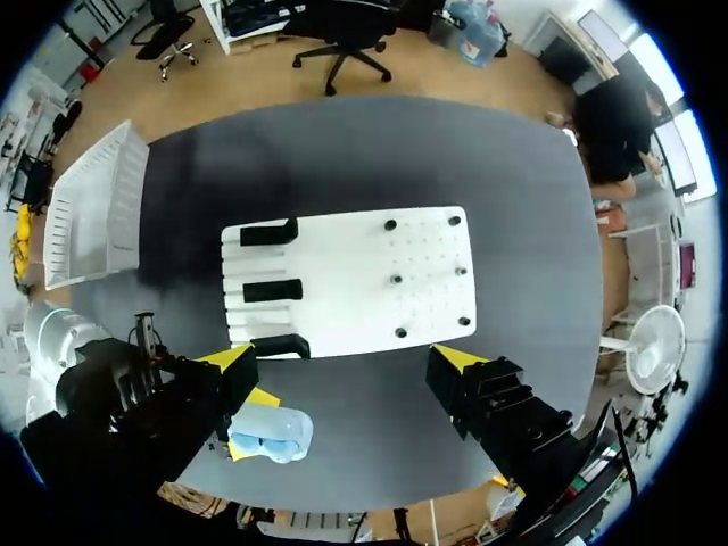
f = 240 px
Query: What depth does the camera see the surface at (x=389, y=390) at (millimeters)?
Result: 260
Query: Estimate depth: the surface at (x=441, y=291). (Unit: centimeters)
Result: 26.3
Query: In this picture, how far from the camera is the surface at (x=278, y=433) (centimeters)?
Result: 9.3
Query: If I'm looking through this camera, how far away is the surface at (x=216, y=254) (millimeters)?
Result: 265
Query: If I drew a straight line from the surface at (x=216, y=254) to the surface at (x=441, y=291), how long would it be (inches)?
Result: 10.8
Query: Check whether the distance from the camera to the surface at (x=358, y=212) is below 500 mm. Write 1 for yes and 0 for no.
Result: 1
